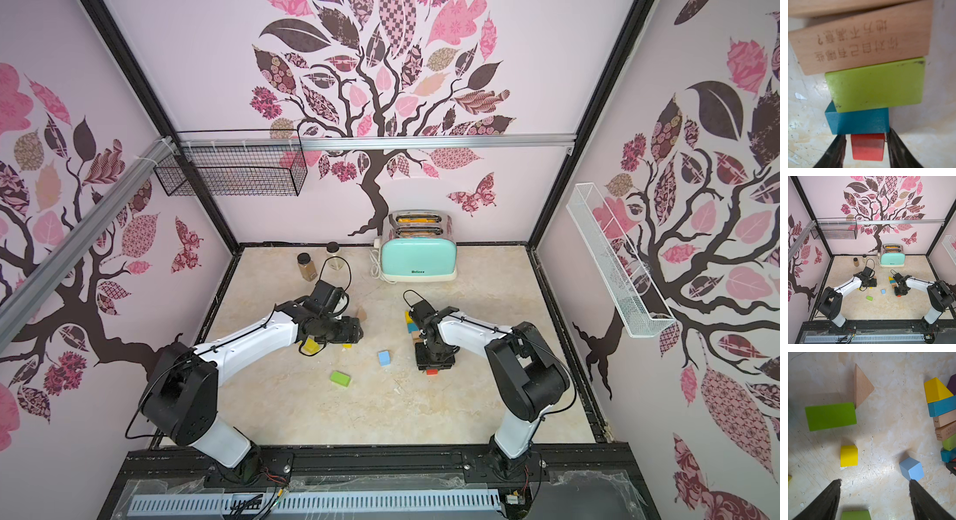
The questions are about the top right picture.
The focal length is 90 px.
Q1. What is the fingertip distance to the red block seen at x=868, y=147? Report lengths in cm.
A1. 1.1 cm

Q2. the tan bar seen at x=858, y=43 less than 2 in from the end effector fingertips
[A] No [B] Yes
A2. [A]

